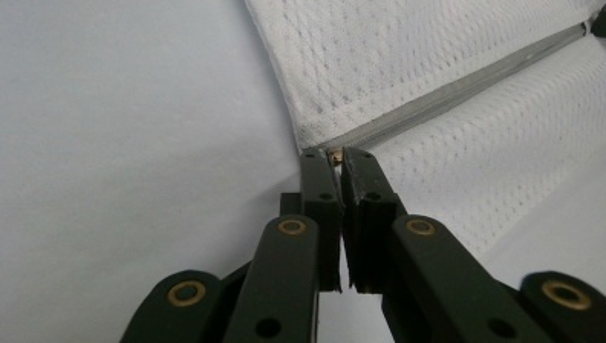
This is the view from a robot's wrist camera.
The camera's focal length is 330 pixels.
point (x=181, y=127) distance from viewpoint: 10.6 cm
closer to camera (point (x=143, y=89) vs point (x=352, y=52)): point (x=143, y=89)
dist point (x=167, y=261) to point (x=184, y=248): 0.6 cm
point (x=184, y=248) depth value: 10.5 cm
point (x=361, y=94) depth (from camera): 13.8 cm
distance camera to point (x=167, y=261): 10.3 cm
